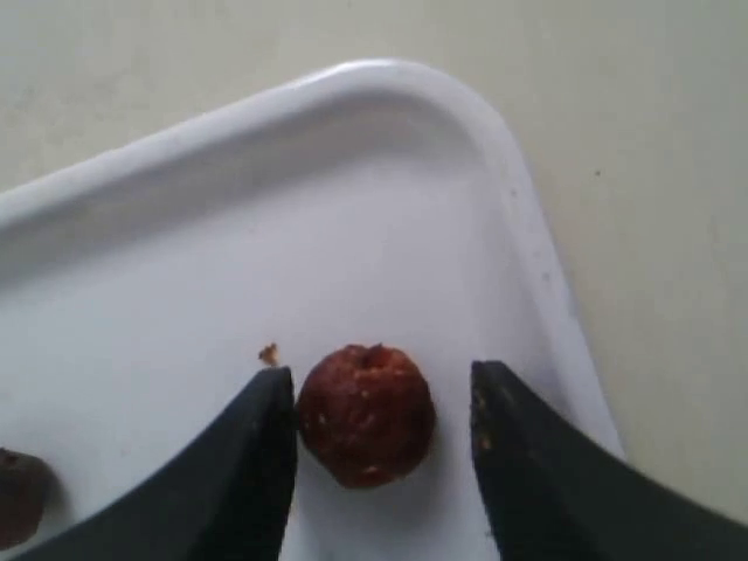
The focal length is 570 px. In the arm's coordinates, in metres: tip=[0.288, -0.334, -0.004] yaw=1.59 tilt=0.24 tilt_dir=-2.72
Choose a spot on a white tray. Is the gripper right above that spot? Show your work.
White tray: pixel (354, 203)
Spot straight below the gripper: (380, 407)
Gap right in the image ≈ -0.007 m
Gap up in the image ≈ 0.041 m
Image right, in the arm's axes = (cos(yaw), sin(yaw)) = (cos(1.59), sin(1.59)) = (-0.019, 1.000)
Image up, in the arm's axes = (-sin(yaw), cos(yaw)) = (-1.000, -0.019)
Move = gap right × image right + gap up × image up = -0.007 × (-0.019, 1.000) + 0.041 × (-1.000, -0.019) = (-0.041, -0.008) m
Target = tip + move = (0.288, -0.334) + (-0.041, -0.008) = (0.247, -0.342) m
Distance to move = √((-0.041)² + (-0.008)²) = 0.042 m
Lined up (within 0.02 m)? 0.042 ≥ 0.02, so no
